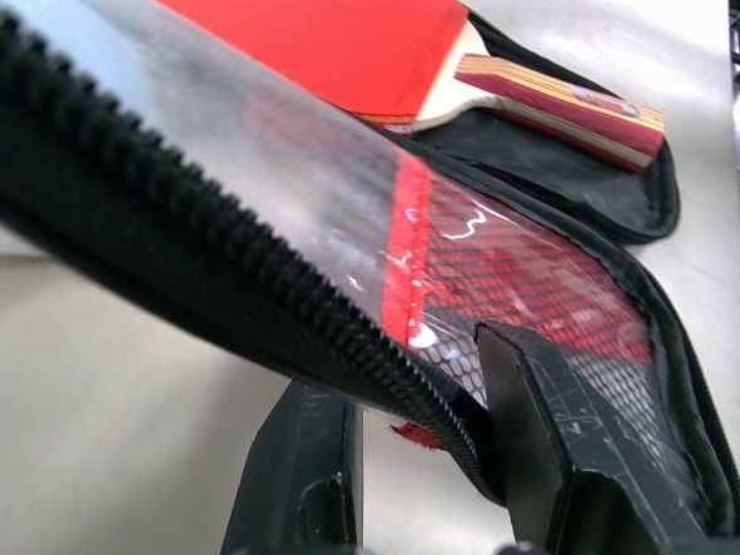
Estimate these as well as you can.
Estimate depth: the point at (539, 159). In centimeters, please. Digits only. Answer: 23.3
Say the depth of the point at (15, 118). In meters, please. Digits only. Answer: 0.043
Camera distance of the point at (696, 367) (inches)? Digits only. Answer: 6.7
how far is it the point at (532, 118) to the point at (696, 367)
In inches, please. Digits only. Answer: 5.3
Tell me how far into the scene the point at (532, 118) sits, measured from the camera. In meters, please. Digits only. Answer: 0.241
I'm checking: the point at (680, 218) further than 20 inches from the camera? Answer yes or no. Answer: No
